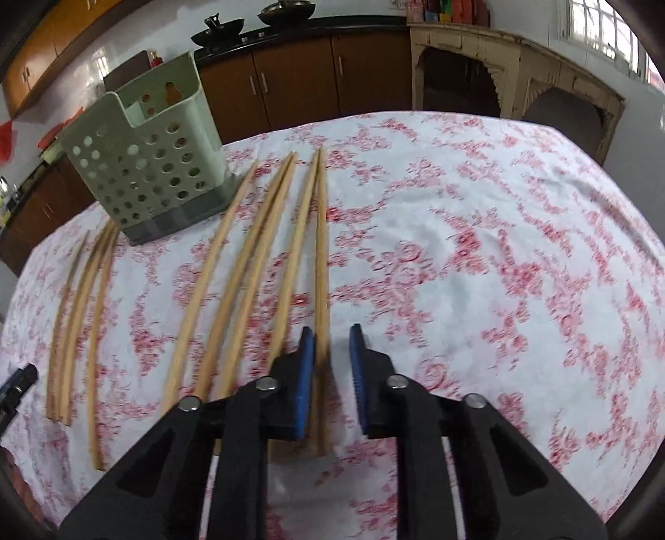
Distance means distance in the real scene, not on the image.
[INFO] d(the spot at pixel (482,257), the spot at pixel (332,470)): 15 cm
[INFO] z offset the spot at pixel (214,158) from the spot at pixel (434,270): 3 cm
[INFO] proximity winner the spot at pixel (332,470) vs the spot at pixel (337,143): the spot at pixel (332,470)
[INFO] closest between the spot at pixel (482,257) and the spot at pixel (394,106): the spot at pixel (482,257)
[INFO] the spot at pixel (527,265) z distance from camera: 14 cm
